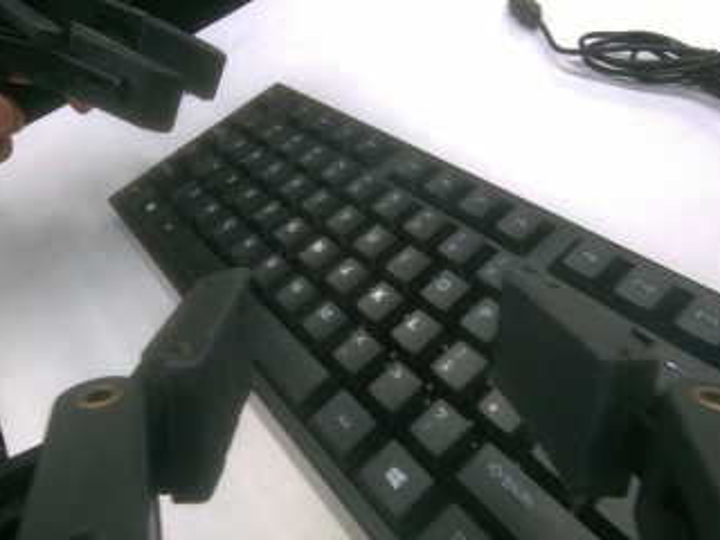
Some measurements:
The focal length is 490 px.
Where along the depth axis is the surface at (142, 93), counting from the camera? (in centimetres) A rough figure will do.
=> 17 cm
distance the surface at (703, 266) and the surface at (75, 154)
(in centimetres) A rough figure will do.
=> 37 cm
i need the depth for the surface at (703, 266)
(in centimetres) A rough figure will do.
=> 19 cm
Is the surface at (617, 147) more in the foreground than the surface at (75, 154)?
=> yes
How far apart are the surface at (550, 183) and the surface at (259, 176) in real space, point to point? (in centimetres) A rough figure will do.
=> 14 cm
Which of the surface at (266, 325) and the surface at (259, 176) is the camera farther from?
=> the surface at (259, 176)
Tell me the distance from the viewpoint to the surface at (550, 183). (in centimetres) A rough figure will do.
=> 23 cm
